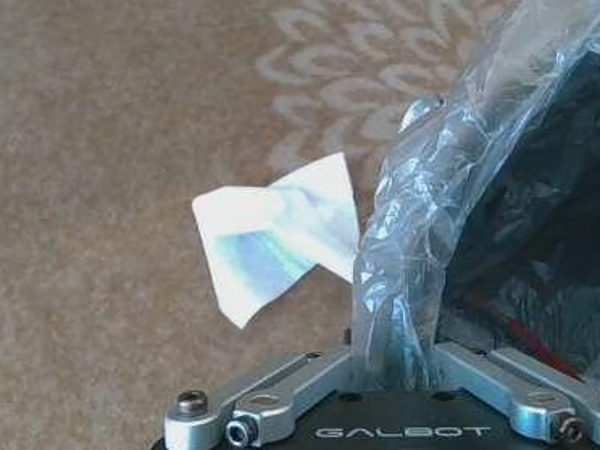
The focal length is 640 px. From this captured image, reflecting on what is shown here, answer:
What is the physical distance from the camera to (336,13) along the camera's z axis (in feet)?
2.03

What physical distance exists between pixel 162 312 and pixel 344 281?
0.14 meters

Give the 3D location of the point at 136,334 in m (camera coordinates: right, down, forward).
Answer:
(-0.122, 0.082, 0.493)

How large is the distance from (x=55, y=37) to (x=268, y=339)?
33.2 cm

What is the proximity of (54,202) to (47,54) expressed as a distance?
0.14 metres

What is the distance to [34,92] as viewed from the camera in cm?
55.8

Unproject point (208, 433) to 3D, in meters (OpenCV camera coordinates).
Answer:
(-0.019, 0.043, 0.137)

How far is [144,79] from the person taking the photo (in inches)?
22.52

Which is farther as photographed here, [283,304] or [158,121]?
[158,121]

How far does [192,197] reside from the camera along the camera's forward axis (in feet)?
1.76

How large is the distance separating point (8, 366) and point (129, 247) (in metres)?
0.12

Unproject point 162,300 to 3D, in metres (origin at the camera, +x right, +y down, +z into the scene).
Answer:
(-0.105, 0.058, 0.503)

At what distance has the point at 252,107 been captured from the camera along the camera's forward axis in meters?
0.57

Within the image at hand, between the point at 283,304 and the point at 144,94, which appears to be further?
the point at 144,94

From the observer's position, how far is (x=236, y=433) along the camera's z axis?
140 mm

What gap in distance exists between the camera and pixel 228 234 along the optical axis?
1.668 feet

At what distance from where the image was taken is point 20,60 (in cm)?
56.8

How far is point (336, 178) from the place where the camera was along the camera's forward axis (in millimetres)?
530

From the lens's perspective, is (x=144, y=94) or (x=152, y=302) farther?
(x=144, y=94)

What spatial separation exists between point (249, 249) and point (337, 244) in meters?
0.07

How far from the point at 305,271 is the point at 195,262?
8.8cm
